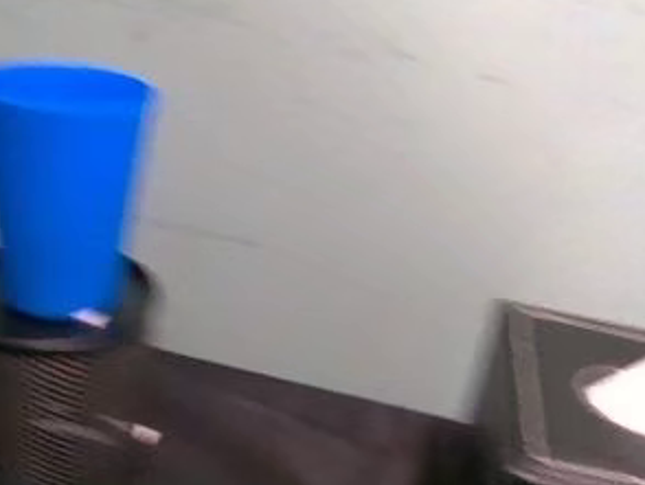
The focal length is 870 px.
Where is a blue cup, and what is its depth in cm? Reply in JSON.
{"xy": [66, 126], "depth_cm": 27.5}
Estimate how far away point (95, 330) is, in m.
0.311
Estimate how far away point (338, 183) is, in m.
0.701
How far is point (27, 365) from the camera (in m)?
0.299
